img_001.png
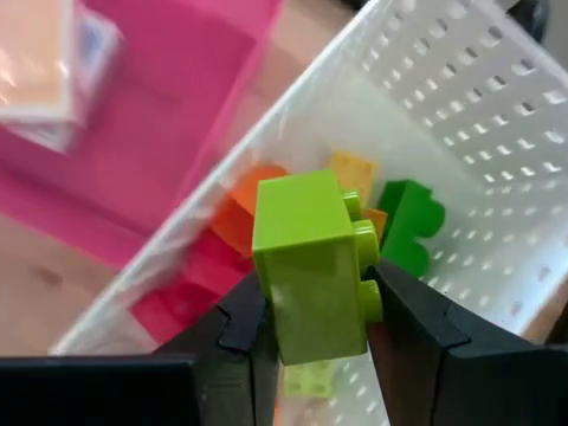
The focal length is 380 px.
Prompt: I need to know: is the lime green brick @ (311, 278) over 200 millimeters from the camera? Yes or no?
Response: no

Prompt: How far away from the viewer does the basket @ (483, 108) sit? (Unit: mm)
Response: 219

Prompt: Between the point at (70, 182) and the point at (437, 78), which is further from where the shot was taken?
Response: point at (70, 182)

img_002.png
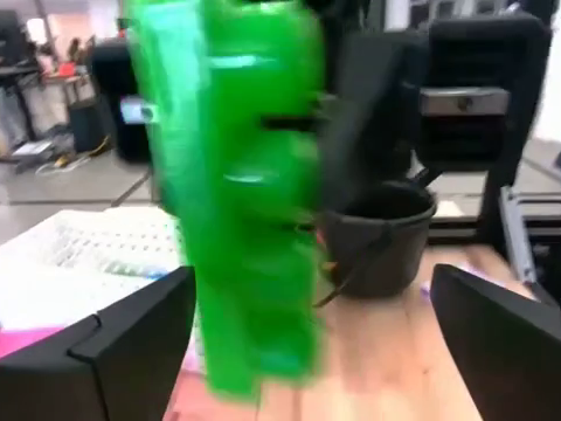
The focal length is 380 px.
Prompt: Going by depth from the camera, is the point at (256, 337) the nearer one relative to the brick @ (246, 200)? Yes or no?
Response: no

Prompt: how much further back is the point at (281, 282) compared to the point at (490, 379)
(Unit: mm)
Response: 32

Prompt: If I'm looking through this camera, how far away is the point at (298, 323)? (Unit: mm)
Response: 122

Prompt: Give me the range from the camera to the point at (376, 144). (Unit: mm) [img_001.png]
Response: 280

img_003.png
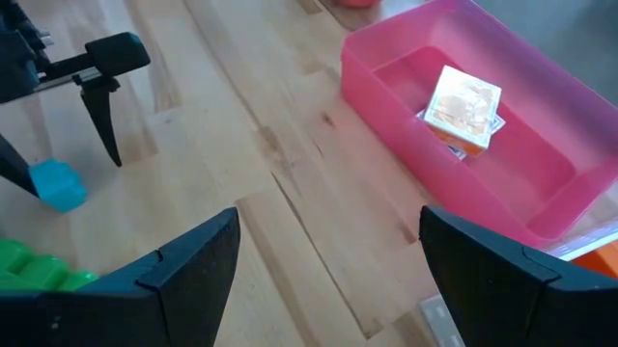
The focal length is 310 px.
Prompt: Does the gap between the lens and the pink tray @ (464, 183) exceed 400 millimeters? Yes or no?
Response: no

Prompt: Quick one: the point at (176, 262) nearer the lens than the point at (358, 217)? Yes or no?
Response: yes

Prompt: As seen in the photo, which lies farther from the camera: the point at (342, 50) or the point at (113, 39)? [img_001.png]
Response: point at (113, 39)

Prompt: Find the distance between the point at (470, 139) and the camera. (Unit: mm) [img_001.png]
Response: 255

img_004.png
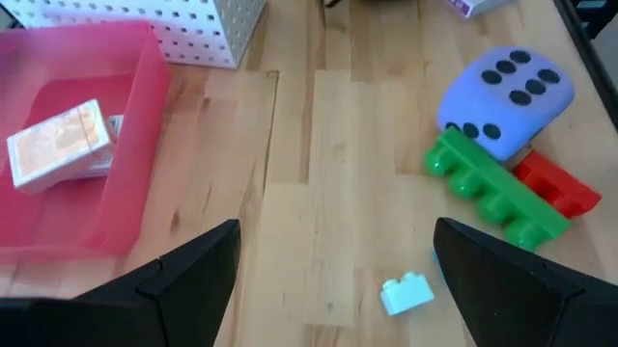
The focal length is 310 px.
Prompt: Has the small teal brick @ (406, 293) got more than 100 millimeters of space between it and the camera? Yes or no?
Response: yes

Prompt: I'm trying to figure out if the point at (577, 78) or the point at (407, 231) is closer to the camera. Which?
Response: point at (407, 231)

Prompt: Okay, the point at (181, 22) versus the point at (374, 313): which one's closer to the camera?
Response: point at (374, 313)

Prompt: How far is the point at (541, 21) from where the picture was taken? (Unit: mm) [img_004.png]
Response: 404

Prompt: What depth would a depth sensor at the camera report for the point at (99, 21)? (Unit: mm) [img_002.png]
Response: 4556

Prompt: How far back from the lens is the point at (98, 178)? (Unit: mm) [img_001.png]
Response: 269

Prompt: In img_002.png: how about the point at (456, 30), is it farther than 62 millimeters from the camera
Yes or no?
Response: yes

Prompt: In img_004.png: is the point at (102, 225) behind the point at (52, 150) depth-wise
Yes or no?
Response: no

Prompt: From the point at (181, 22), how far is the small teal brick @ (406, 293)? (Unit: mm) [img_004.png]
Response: 349

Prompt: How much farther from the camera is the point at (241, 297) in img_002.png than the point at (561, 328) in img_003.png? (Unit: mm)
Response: 59

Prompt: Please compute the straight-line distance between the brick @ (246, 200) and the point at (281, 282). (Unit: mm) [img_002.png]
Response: 29

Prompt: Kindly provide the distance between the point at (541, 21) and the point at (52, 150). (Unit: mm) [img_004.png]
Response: 588

